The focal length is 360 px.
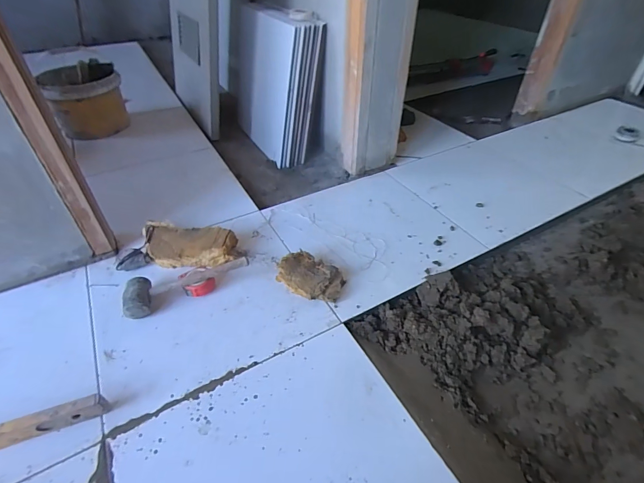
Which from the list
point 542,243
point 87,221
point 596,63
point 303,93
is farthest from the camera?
point 596,63

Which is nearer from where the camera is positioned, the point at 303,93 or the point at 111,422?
the point at 111,422

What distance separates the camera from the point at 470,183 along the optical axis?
128.9cm

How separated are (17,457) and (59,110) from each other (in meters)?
1.26

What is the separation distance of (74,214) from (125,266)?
0.17 metres

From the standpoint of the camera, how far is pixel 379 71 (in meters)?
1.10

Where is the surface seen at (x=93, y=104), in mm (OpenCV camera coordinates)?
(-944, -568, 1483)

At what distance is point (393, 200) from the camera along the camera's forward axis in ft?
3.94

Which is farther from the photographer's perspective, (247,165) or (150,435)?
(247,165)

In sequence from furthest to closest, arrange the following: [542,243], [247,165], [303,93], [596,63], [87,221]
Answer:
1. [596,63]
2. [247,165]
3. [303,93]
4. [542,243]
5. [87,221]

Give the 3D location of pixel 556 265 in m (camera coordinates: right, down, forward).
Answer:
(0.682, 0.067, 1.035)

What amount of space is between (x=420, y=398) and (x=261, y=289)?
0.45 meters

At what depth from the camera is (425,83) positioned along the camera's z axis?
237.9 centimetres

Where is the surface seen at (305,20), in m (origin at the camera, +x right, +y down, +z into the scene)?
(-0.052, -0.738, 1.177)

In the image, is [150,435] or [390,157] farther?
[390,157]

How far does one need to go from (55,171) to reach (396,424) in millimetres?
909

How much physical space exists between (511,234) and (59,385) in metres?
1.38

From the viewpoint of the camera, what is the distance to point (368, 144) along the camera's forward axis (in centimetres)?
124.1

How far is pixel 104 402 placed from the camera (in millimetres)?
691

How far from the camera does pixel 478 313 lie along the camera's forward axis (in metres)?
0.81

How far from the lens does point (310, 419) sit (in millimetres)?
678

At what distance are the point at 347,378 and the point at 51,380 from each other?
2.795ft

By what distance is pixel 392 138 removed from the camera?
50.58 inches
